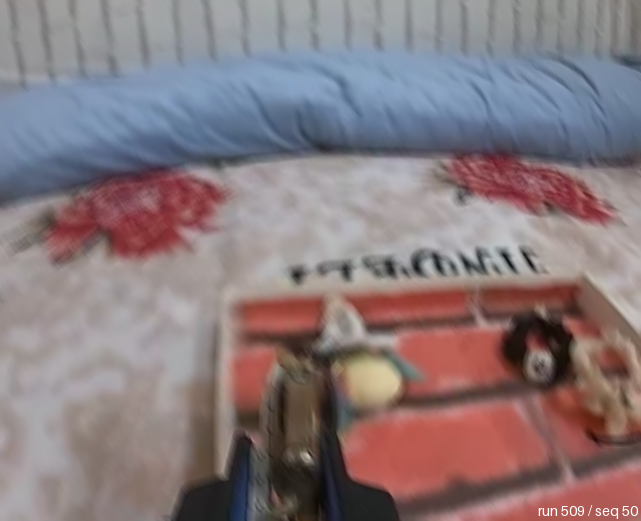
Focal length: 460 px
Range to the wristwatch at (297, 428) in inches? Its depth is about 4.1 inches.
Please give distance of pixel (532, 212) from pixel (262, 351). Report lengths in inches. That's roughly 16.4 inches.
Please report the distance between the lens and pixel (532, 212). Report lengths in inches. About 21.9 inches.
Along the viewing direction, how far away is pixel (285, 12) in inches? It's roughly 38.9 inches from the lens.
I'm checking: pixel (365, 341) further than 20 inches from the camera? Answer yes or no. no
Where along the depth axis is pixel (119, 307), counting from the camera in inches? The depth is 14.8 inches.
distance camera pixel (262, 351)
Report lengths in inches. The depth is 13.0 inches.
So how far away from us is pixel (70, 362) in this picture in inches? I'd estimate 12.4 inches.
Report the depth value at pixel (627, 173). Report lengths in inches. 31.1 inches from the camera.
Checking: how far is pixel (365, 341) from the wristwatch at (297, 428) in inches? Approximately 6.9 inches.
